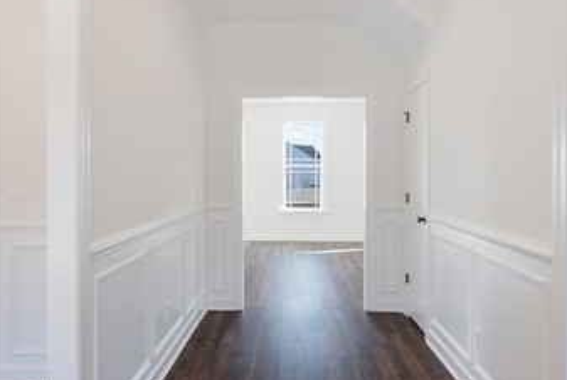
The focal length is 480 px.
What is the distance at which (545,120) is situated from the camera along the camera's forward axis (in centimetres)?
206

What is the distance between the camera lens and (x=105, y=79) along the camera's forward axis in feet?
7.32

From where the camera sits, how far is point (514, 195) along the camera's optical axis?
238 centimetres

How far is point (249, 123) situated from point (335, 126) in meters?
1.69

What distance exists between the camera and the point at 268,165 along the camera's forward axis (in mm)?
9652

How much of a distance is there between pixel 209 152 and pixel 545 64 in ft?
10.9

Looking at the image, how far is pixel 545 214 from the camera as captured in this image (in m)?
2.07

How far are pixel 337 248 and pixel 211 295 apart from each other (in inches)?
168

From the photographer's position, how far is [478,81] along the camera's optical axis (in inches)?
112

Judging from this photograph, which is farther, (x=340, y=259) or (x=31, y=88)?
(x=340, y=259)

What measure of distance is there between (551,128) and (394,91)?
2801 mm

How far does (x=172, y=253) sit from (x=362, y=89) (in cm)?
246

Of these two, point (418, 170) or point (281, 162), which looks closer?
point (418, 170)

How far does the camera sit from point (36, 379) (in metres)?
3.06

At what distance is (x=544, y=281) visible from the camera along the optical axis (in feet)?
6.83

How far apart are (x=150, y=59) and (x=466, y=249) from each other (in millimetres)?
2284

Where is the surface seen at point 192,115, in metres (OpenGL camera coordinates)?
(-0.80, 0.67, -4.28)

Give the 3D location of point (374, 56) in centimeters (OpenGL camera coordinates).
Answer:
(89, 131, -472)

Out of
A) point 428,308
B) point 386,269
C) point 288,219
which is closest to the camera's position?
point 428,308

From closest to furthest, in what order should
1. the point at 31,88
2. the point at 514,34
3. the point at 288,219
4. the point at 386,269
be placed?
the point at 514,34 → the point at 31,88 → the point at 386,269 → the point at 288,219

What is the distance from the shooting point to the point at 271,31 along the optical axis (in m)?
4.72

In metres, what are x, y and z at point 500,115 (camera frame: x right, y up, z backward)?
(1.14, 0.40, -2.54)

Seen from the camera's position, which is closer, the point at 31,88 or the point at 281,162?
the point at 31,88
